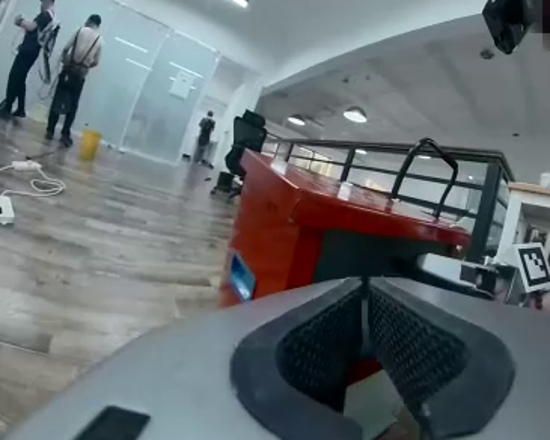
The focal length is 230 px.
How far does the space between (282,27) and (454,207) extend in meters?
4.90

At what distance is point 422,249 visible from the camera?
0.27m

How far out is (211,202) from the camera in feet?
8.16

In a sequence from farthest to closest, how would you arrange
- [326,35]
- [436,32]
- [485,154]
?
1. [326,35]
2. [436,32]
3. [485,154]

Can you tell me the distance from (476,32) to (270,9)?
4125mm

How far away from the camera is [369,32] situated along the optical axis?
1.86 meters

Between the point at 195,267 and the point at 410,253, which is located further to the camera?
the point at 195,267

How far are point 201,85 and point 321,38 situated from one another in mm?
2530

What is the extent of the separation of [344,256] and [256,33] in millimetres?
5498

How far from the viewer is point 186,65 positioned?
3.90 m

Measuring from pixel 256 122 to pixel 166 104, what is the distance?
2.24 meters

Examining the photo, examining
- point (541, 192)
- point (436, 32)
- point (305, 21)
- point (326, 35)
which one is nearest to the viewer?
point (541, 192)

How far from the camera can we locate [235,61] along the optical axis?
13.658 feet

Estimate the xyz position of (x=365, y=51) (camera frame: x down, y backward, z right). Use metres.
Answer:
(-1.915, -2.004, 0.911)

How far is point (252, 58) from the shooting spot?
423.7cm

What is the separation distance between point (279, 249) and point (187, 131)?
15.806 feet

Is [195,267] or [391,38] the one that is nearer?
[195,267]

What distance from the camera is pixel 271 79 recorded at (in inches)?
168.87

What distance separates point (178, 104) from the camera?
13.537 ft

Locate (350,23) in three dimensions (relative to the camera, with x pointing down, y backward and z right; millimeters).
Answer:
(-2610, -2225, 811)

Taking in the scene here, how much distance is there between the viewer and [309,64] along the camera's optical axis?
296.1cm

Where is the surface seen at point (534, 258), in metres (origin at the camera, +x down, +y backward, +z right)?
(0.076, -0.177, 0.321)

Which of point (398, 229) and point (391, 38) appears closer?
point (398, 229)
